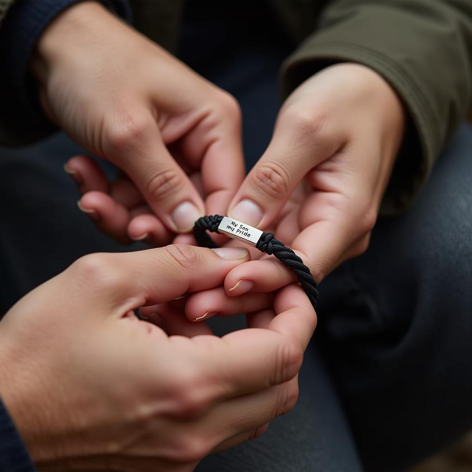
Query: How much is the distance from the surface at (452, 179) to the engraved metal plate at (239, 231)? Round it. Spell it out.
Result: Seven inches
Query: Looking at this photo, would you say the surface at (452, 179) is nearer to the camera than the surface at (166, 318)? True or false?
Result: False
Query: The surface at (196, 277) is it farther from camera than the surface at (349, 403)? True or false?
Result: False
Query: what's the real distance the surface at (166, 318) to the black braided bracelet at (259, 244)
Round it. Spell it out.
Result: Three inches
